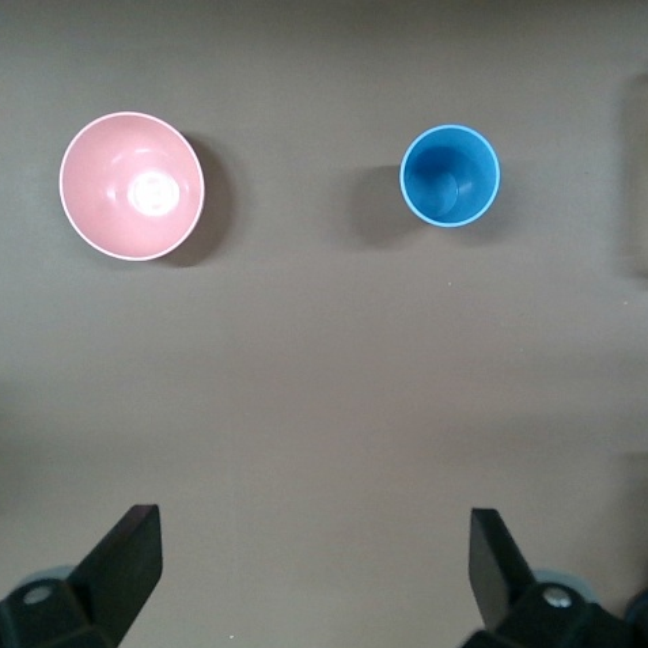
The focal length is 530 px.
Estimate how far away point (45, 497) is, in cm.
58.1
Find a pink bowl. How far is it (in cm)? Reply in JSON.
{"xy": [129, 175], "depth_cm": 52.6}
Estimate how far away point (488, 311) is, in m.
0.55
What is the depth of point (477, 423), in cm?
57.0
